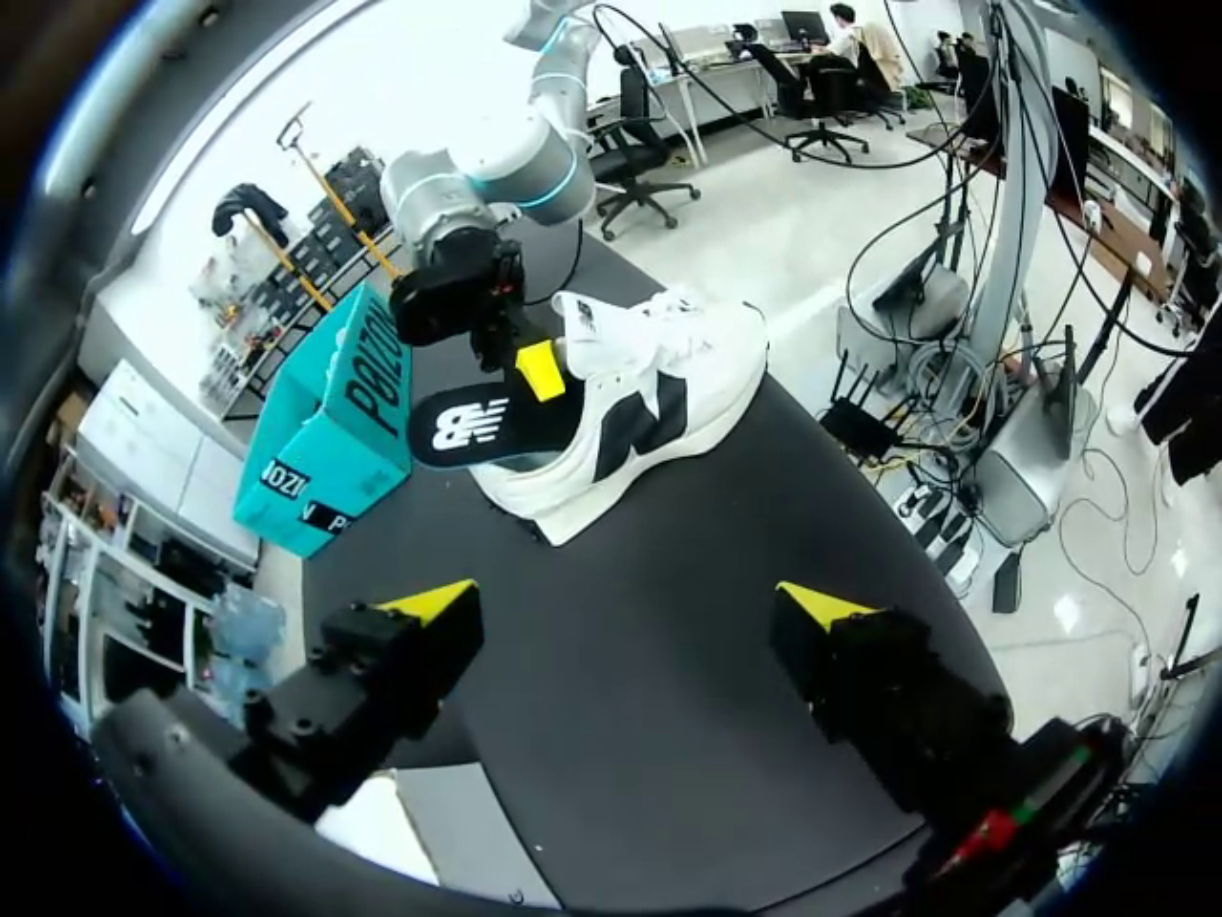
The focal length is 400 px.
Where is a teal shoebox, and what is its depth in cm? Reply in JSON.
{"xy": [329, 447], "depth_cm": 39.1}
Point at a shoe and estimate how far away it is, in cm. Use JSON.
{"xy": [673, 367], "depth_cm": 31.5}
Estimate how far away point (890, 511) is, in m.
0.259
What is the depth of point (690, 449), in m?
0.339
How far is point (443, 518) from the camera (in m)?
0.421
